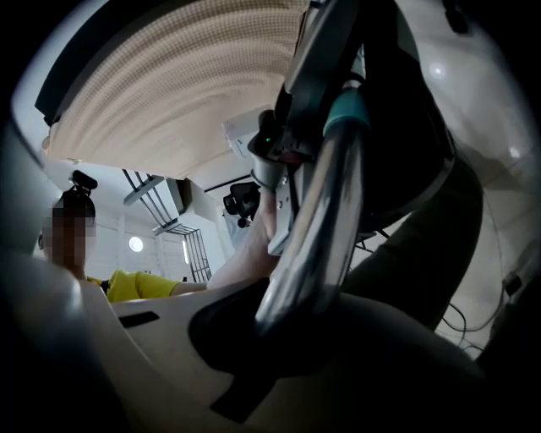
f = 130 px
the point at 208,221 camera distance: 3.632 m
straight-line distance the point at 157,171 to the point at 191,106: 0.976 m
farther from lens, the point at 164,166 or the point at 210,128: the point at 164,166
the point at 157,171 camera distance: 1.178 m
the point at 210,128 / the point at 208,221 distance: 3.131 m
